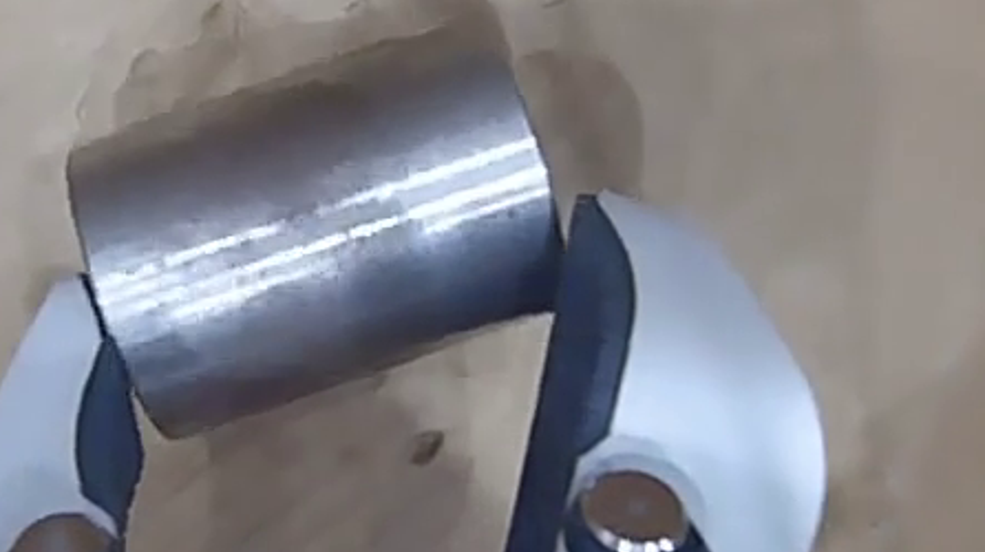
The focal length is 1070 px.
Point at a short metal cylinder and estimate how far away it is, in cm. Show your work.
Pixel: (310, 252)
Edges: (94, 298), (536, 137)
Size in the image = sqrt((536 - 94)^2 + (298 - 137)^2) = 470 px
Real size: about 4.9 cm
Distance from the camera = focal length * real size / size in the image = 1070 * 4.9 / 470 = 11.2 cm
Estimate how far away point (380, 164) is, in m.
0.111
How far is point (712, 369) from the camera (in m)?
0.097
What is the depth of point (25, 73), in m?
0.150
